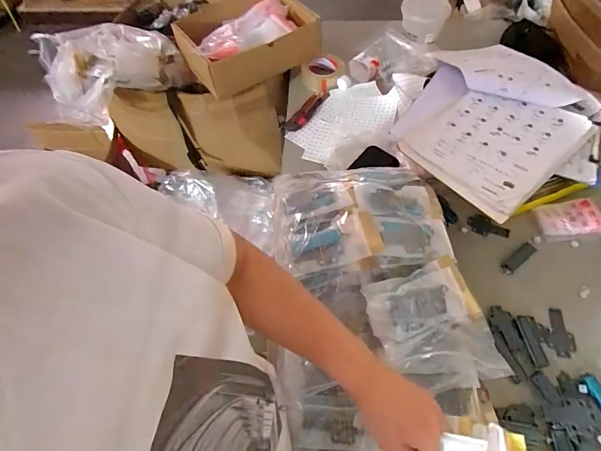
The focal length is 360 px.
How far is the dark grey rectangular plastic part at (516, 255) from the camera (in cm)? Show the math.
Edges: (502, 271), (533, 244)
Actual size: about 7.5 cm
Size in the image = sqrt((533 - 502)^2 + (271 - 244)^2) = 41 px
Depth = focal length * actual size / size in the image = 360 * 7.5 / 41 = 65.9 cm
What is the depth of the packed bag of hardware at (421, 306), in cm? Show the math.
Edges: (367, 315), (466, 285)
Actual size: about 14.2 cm
Size in the image = sqrt((466 - 367)^2 + (315 - 285)^2) = 103 px
Depth = focal length * actual size / size in the image = 360 * 14.2 / 103 = 49.6 cm
